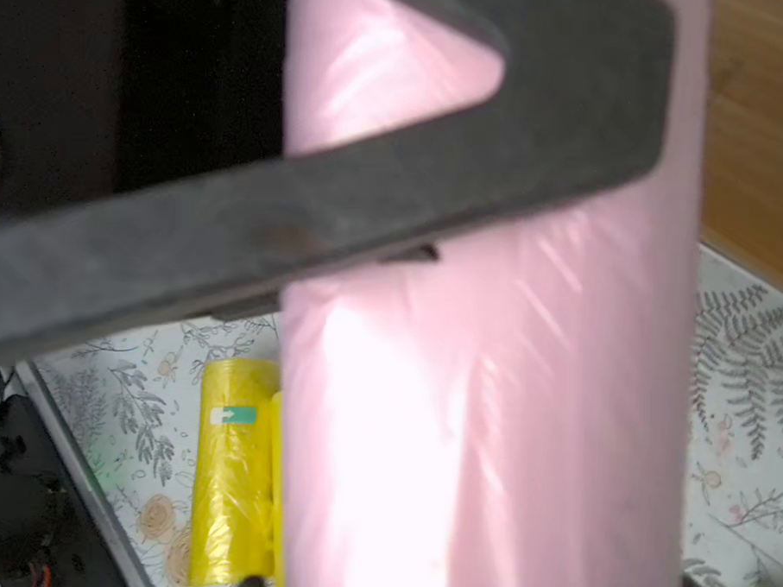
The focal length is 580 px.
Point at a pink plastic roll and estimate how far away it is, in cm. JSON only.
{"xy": [486, 375], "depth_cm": 5.9}
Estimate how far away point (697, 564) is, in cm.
32.9
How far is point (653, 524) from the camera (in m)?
0.064
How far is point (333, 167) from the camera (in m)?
0.054
